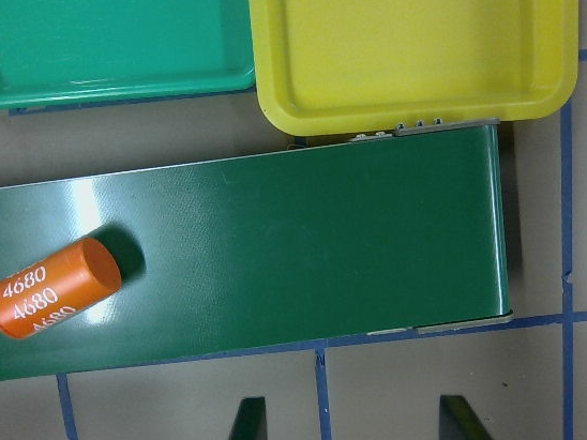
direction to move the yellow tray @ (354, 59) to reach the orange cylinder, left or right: left
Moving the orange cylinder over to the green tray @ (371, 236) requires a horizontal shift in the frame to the right.
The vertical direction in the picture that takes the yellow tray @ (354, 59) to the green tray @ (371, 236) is down.
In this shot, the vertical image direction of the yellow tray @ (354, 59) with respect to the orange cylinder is up.
